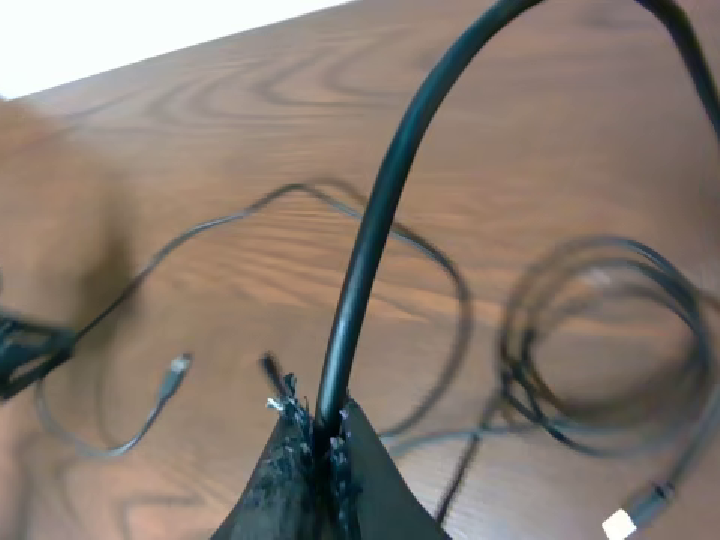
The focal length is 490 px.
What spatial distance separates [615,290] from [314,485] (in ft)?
0.995

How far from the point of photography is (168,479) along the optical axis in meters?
0.425

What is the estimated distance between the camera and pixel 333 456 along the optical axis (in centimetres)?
7.7

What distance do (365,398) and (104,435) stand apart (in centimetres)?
30.0

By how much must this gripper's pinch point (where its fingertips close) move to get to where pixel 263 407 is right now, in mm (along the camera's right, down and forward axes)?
(-73, 82, 313)

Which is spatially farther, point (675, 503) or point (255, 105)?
point (255, 105)

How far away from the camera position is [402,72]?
465 millimetres

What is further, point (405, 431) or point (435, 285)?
point (435, 285)

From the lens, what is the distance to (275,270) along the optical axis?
45.2 cm

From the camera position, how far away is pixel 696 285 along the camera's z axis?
0.305 meters

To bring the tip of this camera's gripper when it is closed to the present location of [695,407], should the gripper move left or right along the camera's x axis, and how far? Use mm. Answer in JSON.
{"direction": "right", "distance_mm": 193}

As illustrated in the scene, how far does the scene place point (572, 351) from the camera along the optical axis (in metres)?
0.321

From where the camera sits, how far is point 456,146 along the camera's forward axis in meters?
0.411

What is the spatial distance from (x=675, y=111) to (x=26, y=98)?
103.3 cm

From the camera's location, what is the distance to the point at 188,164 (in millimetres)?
569

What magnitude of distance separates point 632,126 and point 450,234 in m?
0.142

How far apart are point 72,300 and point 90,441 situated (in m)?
0.192

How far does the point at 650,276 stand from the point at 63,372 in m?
0.587

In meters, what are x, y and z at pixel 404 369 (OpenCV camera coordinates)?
(0.032, 0.074, 0.365)

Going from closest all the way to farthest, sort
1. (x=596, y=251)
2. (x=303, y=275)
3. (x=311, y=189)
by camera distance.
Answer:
(x=596, y=251) < (x=303, y=275) < (x=311, y=189)

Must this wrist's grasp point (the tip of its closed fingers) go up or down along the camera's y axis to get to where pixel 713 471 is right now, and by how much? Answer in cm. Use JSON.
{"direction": "down", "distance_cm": 7.1}

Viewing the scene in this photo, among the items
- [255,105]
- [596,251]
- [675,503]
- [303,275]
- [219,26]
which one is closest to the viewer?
[675,503]

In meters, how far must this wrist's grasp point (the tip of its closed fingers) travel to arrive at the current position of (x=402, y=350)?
0.281

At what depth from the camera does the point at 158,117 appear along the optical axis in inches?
24.92

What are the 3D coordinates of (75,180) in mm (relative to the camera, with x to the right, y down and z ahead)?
(-422, -133, 681)

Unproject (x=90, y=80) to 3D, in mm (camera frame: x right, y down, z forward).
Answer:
(-451, -319, 769)

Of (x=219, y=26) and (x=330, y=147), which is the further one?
(x=219, y=26)
